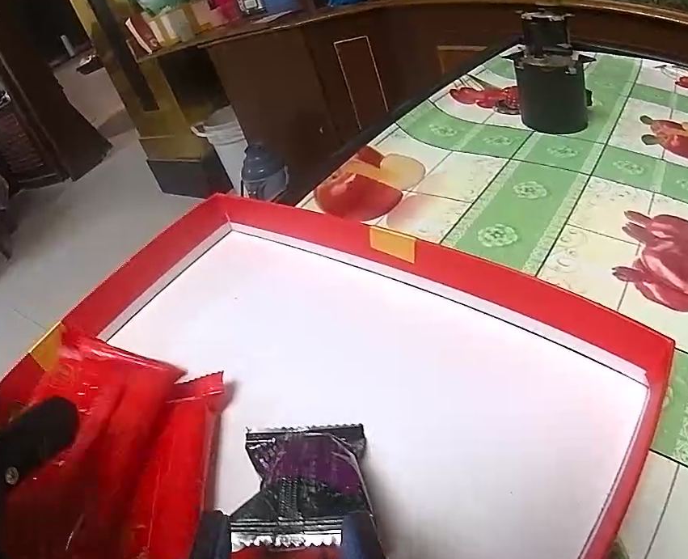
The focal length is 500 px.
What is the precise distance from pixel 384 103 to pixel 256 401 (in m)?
1.430

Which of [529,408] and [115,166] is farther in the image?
[115,166]

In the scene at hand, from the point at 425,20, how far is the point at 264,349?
132.2cm

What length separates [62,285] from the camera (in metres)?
2.017

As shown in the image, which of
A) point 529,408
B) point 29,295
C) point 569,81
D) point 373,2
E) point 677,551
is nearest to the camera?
point 677,551

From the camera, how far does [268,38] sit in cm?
139.4

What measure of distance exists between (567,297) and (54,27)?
5.282m

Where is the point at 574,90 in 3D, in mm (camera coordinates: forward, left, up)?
(344, -181, 157)

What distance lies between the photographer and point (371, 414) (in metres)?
0.190

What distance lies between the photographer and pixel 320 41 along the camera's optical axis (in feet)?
4.426

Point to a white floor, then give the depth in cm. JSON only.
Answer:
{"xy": [469, 367], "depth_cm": 19.9}

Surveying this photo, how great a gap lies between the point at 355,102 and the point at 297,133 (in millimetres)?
237

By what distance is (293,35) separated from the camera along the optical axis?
4.401 ft

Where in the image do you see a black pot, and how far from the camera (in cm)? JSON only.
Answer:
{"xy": [552, 82], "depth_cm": 34.4}

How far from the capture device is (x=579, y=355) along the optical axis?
193mm

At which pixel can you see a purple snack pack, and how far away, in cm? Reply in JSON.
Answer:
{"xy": [307, 472], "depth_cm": 14.6}

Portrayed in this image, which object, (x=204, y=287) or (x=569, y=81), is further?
(x=569, y=81)

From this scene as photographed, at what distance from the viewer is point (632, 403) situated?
0.170 m

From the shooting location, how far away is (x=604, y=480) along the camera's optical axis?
150 millimetres

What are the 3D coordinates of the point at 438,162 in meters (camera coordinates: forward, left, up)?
(0.359, -0.070, 0.088)
